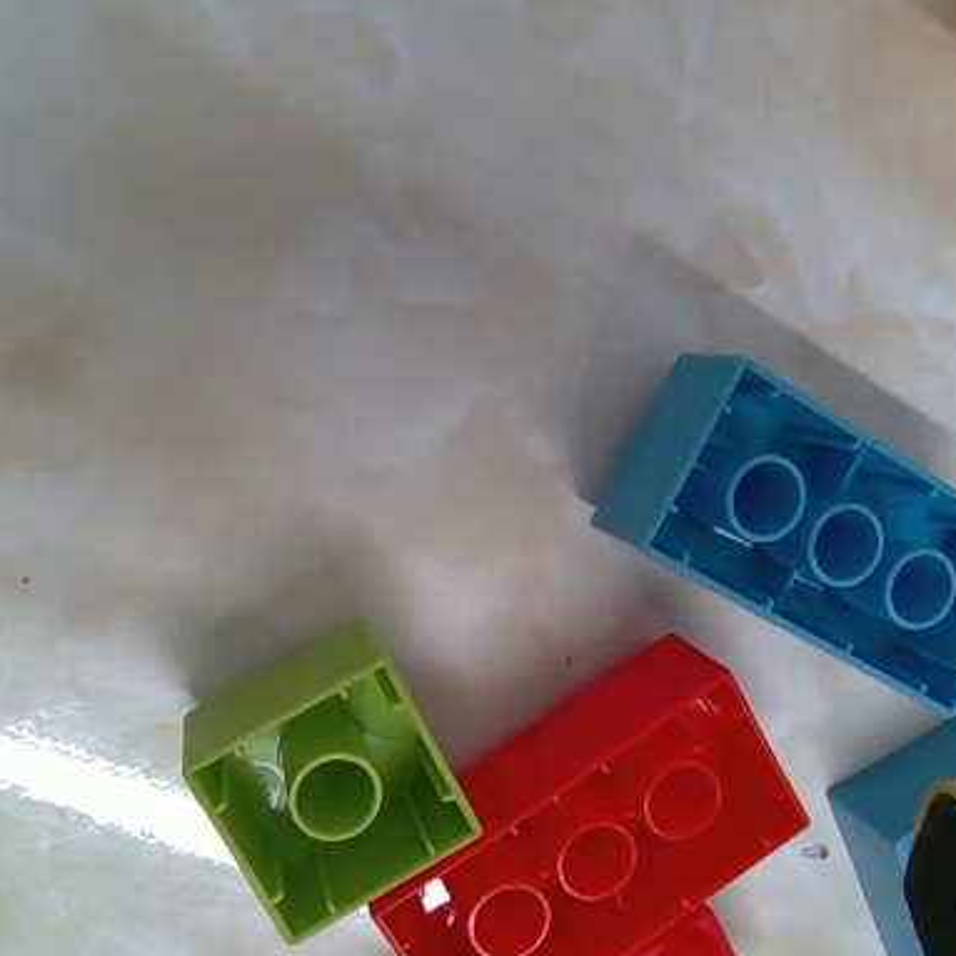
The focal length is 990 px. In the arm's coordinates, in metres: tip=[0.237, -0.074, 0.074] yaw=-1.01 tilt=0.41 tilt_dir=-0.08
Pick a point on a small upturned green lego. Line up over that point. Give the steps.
Small upturned green lego: pixel (330, 777)
Where the gripper would land: (337, 660)
Error right in the picture ≈ -0.001 m
Error up in the picture ≈ -0.018 m
Picture right, in the arm's axes = (cos(yaw), sin(yaw)) = (cos(-1.01), sin(-1.01)) = (0.532, -0.847)
Picture up, in the arm's axes = (-sin(yaw), cos(yaw)) = (0.847, 0.532)
Move = error right × picture right + error up × picture up = -0.001 × (0.532, -0.847) + (-0.018) × (0.847, 0.532) = (-0.016, -0.009) m
Target = tip + move = (0.237, -0.074) + (-0.016, -0.009) = (0.221, -0.083) m
Length of the move = √((-0.016)² + (-0.009)²) = 0.018 m
Lined up to begin with (within 0.02 m)? 0.018 < 0.02, so yes
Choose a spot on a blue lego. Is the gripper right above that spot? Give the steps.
Blue lego: pixel (822, 527)
Where the gripper would land: (337, 660)
Error right in the picture ≈ 0.076 m
Error up in the picture ≈ 0.017 m
Picture right, in the arm's axes = (cos(yaw), sin(yaw)) = (cos(-1.01), sin(-1.01)) = (0.532, -0.847)
Picture up, in the arm's axes = (-sin(yaw), cos(yaw)) = (0.847, 0.532)
Move = error right × picture right + error up × picture up = 0.076 × (0.532, -0.847) + 0.017 × (0.847, 0.532) = (0.055, -0.055) m
Target = tip + move = (0.237, -0.074) + (0.055, -0.055) = (0.292, -0.129) m
Length of the move = √(0.055² + (-0.055)²) = 0.078 m
Lined up (within 0.02 m)? 0.078 ≥ 0.02, so no
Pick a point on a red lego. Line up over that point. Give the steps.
Red lego: pixel (597, 844)
Where the gripper would land: (337, 660)
Error right in the picture ≈ 0.040 m
Error up in the picture ≈ -0.032 m
Picture right, in the arm's axes = (cos(yaw), sin(yaw)) = (cos(-1.01), sin(-1.01)) = (0.532, -0.847)
Picture up, in the arm's axes = (-sin(yaw), cos(yaw)) = (0.847, 0.532)
Move = error right × picture right + error up × picture up = 0.040 × (0.532, -0.847) + (-0.032) × (0.847, 0.532) = (-0.006, -0.051) m
Target = tip + move = (0.237, -0.074) + (-0.006, -0.051) = (0.231, -0.125) m
Length of the move = √((-0.006)² + (-0.051)²) = 0.051 m
Lined up to begin with (within 0.02 m)? 0.051 ≥ 0.02, so no
